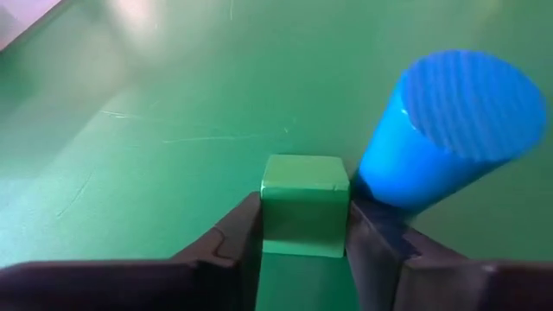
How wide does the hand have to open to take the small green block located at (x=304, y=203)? Best guess: 3 centimeters.
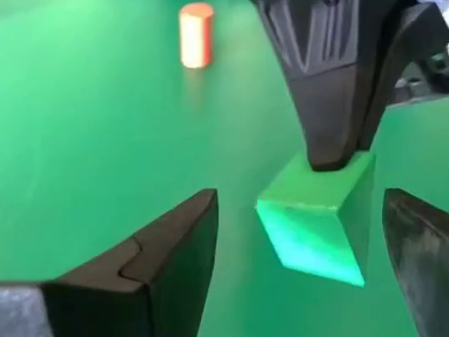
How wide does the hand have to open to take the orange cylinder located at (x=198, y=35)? Best guess: 3 centimeters.
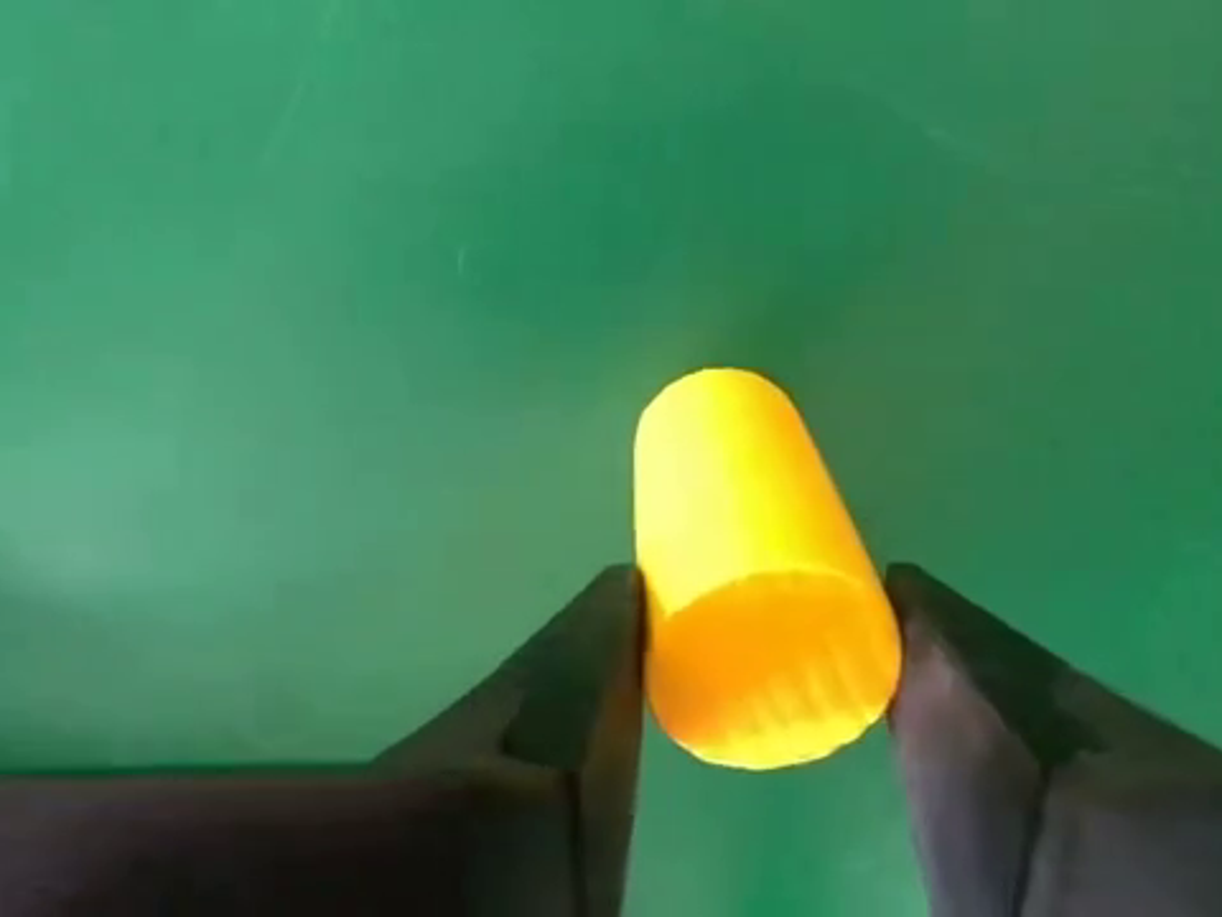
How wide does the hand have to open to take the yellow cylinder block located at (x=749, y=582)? Best guess: 3 centimeters.
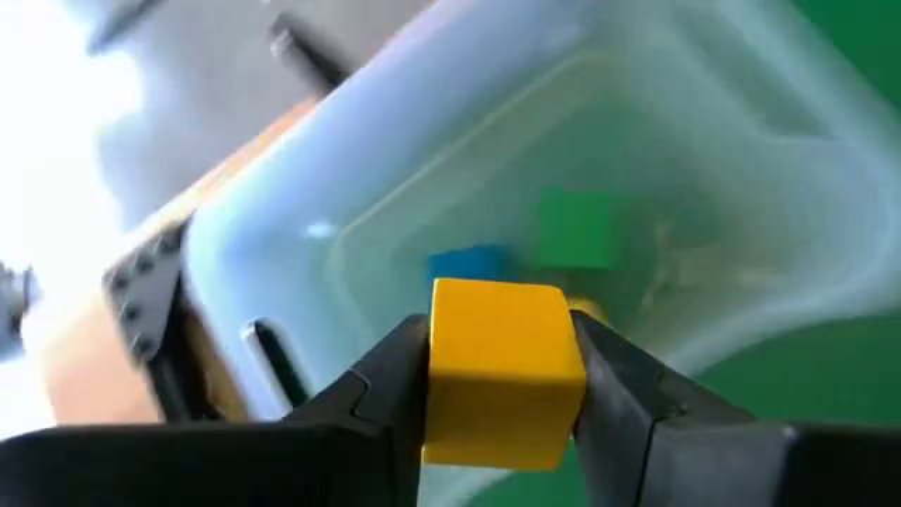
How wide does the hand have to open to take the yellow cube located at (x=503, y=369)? Best guess: 3 centimeters.
